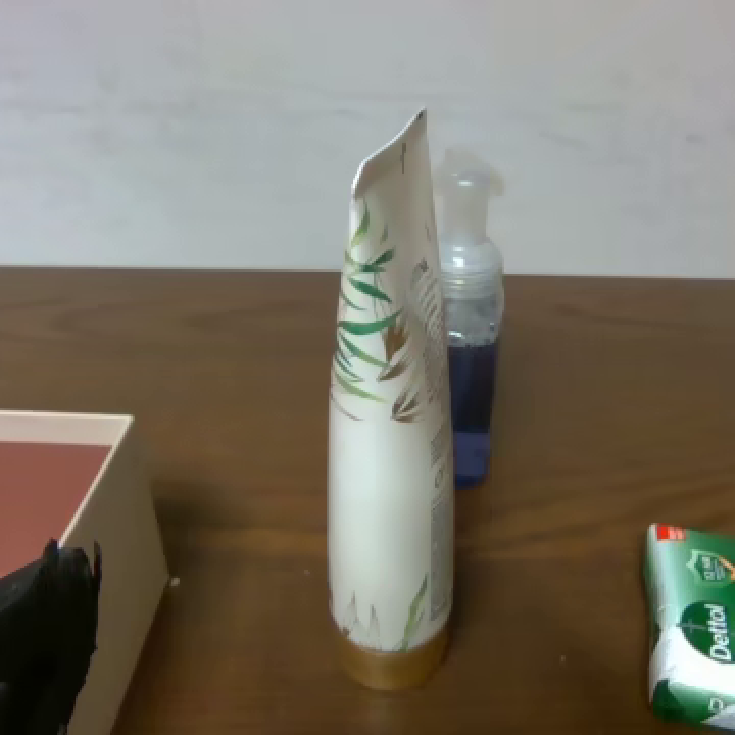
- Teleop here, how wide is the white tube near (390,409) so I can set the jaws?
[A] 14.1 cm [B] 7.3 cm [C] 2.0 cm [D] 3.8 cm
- D
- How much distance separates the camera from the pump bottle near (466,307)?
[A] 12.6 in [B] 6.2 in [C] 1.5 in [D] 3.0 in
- A
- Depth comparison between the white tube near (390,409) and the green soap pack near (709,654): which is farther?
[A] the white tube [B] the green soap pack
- B
